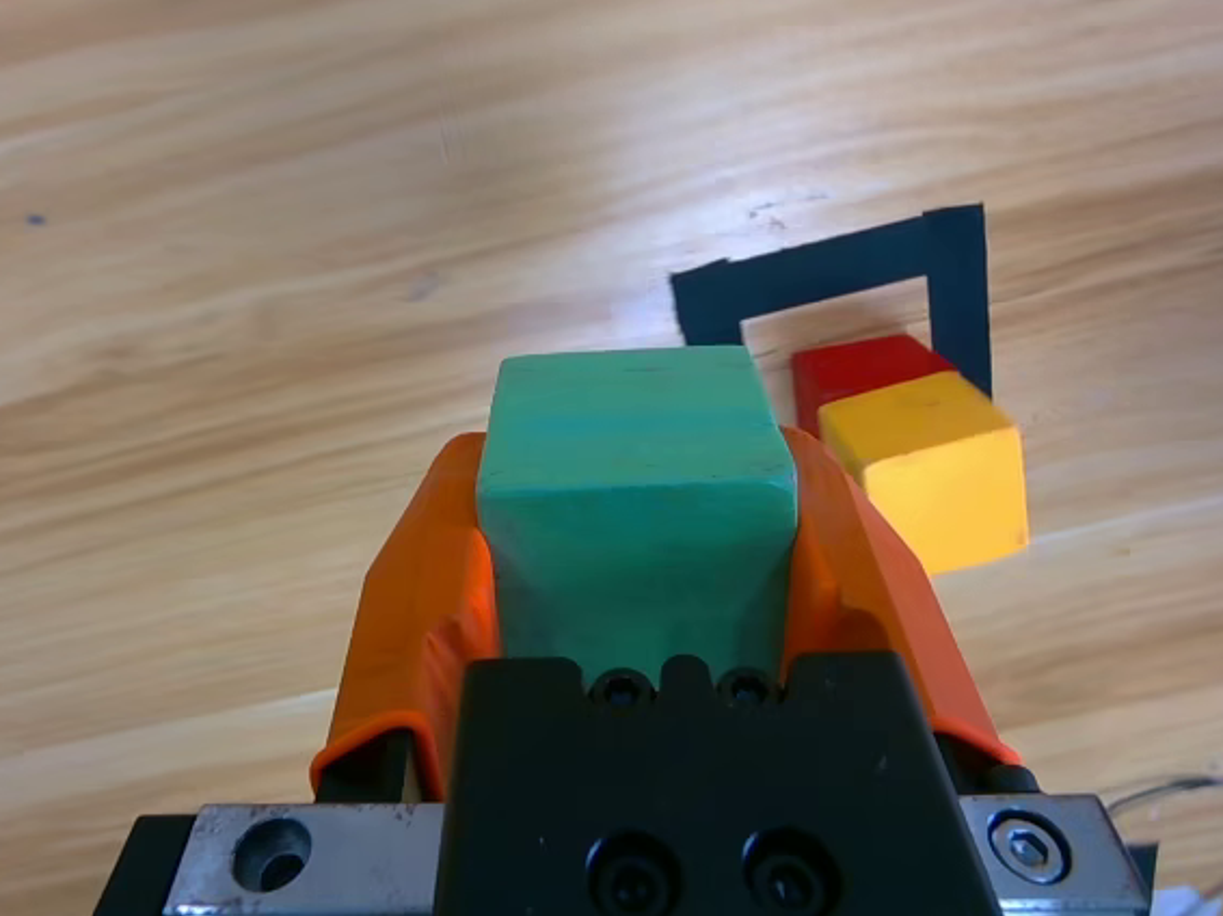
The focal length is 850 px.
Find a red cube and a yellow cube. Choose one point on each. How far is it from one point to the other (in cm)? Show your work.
Red cube: pixel (832, 372), depth ~ 26.8 cm
Yellow cube: pixel (934, 454), depth ~ 21.4 cm
Gap in the image plane ~ 2.5 cm
Depth gap = 26.8 - 21.4 = 5.4 cm
Total distance = sqrt(gap in the image plane**2 + depth gap**2) = sqrt(2.5**2 + 5.4**2) = 6.0 cm
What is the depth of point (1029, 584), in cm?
32.5
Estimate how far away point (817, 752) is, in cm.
6.7
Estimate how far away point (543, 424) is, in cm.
11.7
